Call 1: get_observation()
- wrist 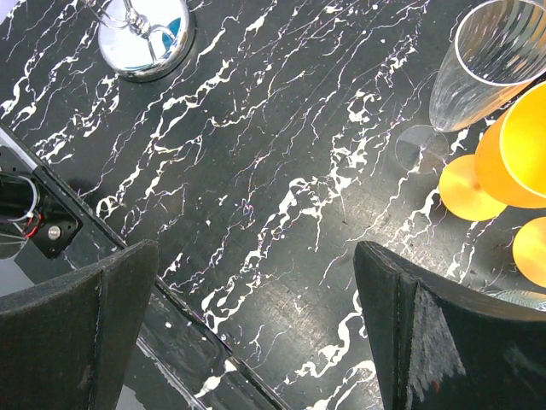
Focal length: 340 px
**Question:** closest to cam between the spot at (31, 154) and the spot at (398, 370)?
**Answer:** The spot at (398, 370)

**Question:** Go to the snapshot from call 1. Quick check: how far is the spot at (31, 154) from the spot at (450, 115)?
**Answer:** ~0.561 m

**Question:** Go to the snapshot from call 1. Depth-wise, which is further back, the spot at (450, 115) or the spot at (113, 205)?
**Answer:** The spot at (113, 205)

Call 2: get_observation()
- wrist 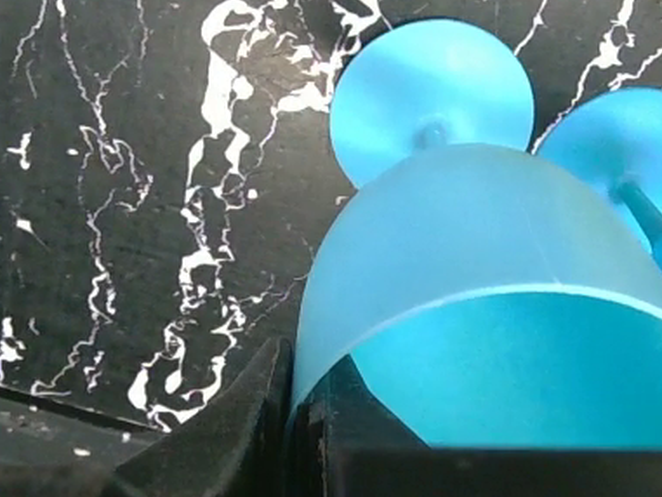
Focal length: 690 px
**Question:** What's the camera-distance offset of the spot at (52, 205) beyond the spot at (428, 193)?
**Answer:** ~0.157 m

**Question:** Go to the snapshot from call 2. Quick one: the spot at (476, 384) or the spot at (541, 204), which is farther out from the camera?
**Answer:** The spot at (476, 384)

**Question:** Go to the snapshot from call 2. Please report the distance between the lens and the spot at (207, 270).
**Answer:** ~0.295 m

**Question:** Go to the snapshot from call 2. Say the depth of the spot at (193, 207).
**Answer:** ~0.280 m

